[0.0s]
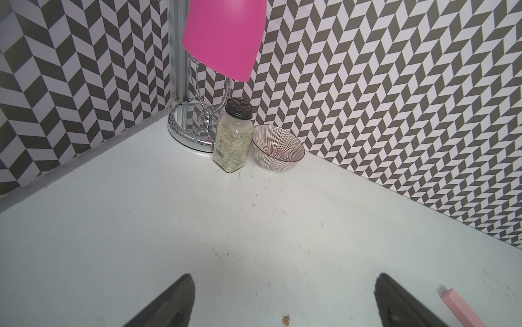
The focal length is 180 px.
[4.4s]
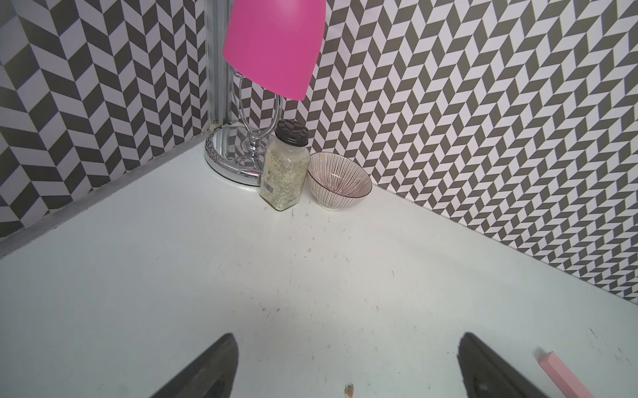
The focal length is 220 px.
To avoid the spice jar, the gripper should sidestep right.
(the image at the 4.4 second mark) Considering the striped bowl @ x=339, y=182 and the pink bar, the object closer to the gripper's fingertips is the striped bowl.
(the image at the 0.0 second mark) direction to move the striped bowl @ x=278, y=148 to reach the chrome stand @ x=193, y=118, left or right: left
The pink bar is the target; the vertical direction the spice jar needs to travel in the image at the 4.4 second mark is down.
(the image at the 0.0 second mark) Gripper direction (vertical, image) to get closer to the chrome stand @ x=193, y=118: up.
